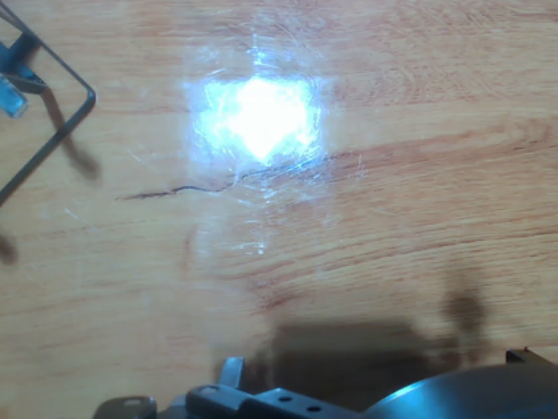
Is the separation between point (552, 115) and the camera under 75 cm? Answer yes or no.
Yes

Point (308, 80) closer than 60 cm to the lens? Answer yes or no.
Yes

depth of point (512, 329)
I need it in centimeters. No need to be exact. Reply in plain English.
Close to 43 cm.

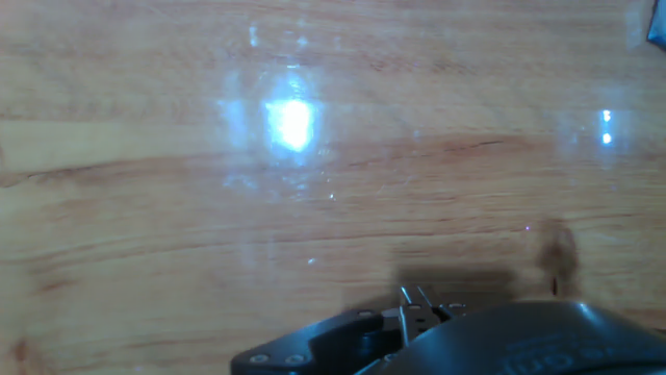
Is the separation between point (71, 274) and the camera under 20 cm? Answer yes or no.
No

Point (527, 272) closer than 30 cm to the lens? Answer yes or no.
No

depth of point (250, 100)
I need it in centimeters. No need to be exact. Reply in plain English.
Close to 39 cm.

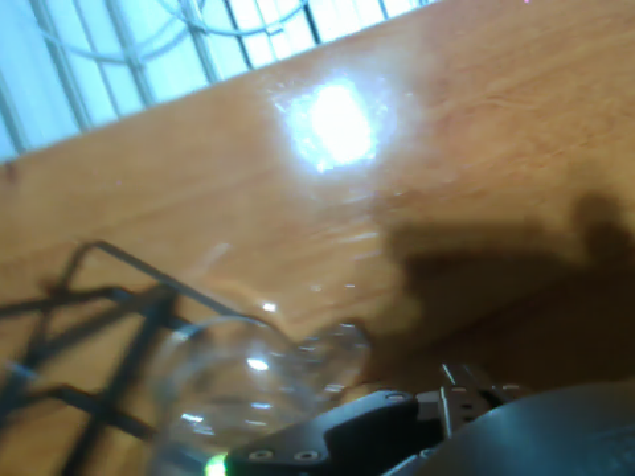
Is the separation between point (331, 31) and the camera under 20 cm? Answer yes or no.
No

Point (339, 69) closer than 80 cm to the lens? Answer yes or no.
Yes

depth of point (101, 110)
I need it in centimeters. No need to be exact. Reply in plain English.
Close to 40 cm.

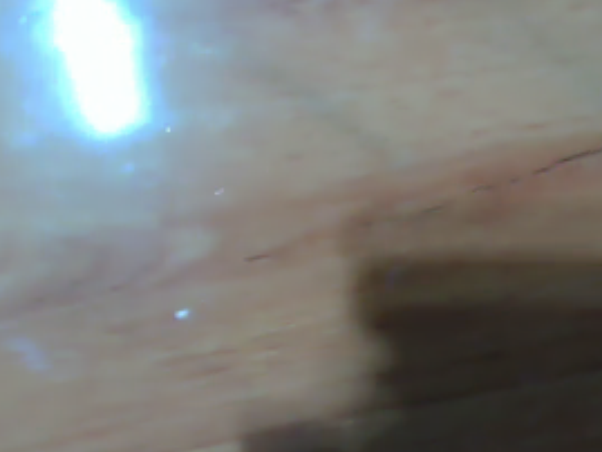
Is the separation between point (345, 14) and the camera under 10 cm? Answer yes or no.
No

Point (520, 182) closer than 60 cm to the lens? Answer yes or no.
Yes

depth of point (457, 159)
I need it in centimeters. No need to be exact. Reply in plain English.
Close to 35 cm.

